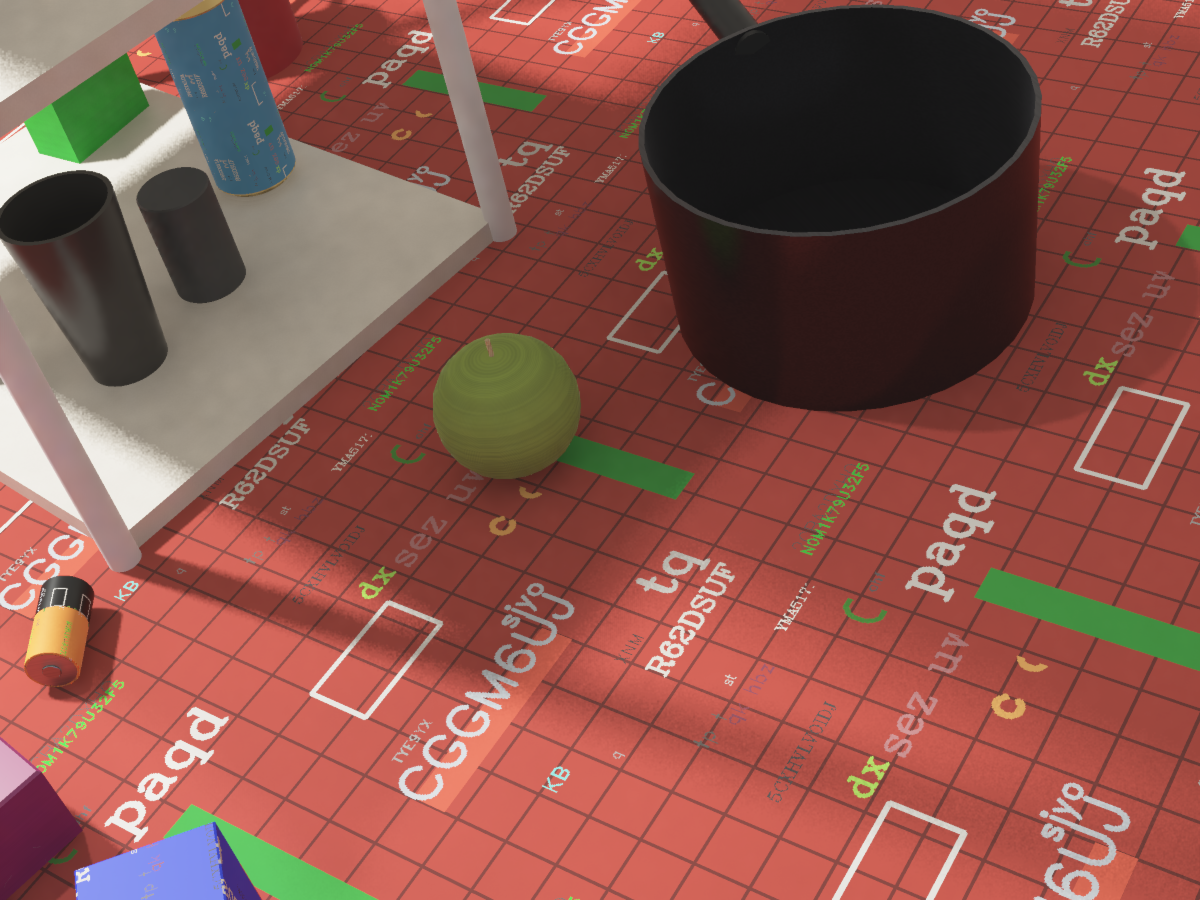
The cylinder located at (x=191, y=234) has a width of 4 cm.
The maximum extent of the cylinder located at (x=191, y=234) is roughly 8 cm.
The actual length of the battery is close to 5 cm.
From the lens, the battery is about 81 cm away.
